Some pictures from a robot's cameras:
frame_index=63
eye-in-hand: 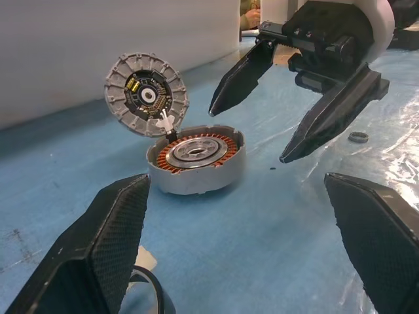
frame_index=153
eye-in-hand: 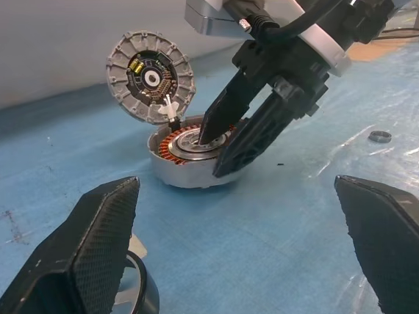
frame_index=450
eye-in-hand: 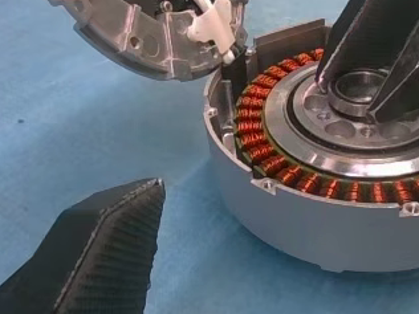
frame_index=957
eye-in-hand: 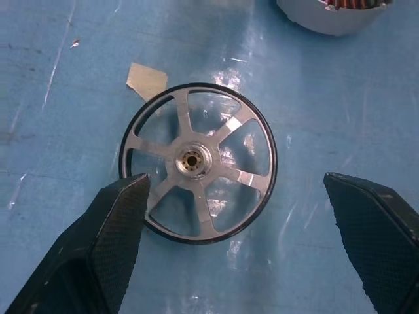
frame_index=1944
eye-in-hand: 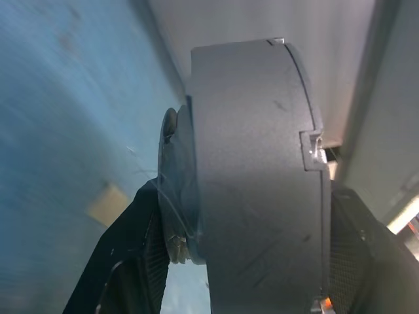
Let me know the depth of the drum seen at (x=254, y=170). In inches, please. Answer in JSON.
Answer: {"estimate_in": 2.5}
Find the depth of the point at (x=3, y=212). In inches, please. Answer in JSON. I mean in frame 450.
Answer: {"estimate_in": 7.0}
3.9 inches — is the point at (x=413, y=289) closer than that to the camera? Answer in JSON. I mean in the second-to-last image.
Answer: {"estimate": true}
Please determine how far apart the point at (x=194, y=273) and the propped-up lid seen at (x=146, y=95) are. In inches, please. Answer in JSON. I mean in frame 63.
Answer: {"estimate_in": 7.1}
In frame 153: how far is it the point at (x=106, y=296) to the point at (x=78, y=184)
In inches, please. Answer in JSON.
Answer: {"estimate_in": 8.8}
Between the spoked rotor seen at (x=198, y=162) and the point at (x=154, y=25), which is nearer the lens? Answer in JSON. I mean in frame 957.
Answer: {"estimate": "spoked rotor seen at (x=198, y=162)"}
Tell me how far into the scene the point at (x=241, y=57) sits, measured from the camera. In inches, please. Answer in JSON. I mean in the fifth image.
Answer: {"estimate_in": 2.9}
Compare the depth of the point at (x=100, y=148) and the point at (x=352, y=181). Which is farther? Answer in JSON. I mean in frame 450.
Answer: {"estimate": "point at (x=100, y=148)"}
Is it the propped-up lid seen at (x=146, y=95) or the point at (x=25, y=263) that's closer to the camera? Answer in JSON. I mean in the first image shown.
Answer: {"estimate": "point at (x=25, y=263)"}
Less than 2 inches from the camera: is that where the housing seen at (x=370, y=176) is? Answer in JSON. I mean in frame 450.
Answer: {"estimate": false}
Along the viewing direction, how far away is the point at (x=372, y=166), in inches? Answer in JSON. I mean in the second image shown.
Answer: {"estimate_in": 9.9}
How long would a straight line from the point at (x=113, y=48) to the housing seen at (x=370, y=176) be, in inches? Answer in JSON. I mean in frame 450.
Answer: {"estimate_in": 2.8}
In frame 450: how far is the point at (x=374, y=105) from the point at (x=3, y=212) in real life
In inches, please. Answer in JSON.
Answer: {"estimate_in": 4.8}
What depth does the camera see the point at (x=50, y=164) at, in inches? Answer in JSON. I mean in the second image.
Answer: {"estimate_in": 12.2}
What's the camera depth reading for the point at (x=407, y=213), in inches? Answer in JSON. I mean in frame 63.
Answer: {"estimate_in": 2.6}
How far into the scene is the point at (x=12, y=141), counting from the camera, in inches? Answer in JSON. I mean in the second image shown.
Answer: {"estimate_in": 14.6}
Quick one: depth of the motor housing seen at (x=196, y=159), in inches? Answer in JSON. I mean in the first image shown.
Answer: {"estimate_in": 9.0}
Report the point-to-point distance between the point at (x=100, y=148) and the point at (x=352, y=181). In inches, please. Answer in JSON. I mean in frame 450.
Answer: {"estimate_in": 4.0}
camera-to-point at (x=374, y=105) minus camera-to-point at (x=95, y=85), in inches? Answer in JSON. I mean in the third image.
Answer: {"estimate_in": -3.7}
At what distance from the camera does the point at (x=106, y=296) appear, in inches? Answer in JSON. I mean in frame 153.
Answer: {"estimate_in": 2.8}
